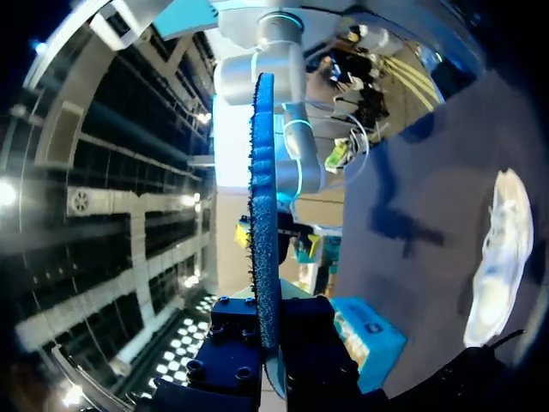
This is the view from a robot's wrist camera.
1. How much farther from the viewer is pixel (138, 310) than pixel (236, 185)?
1.27 m.
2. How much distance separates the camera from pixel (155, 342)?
3.70 m.
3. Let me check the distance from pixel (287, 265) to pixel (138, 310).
4.42 m.
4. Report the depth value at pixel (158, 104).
3.82 m.
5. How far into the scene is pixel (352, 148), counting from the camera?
1.42 m.
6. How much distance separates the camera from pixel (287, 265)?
2.52 m.
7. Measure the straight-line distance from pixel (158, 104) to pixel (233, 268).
4.95 m.
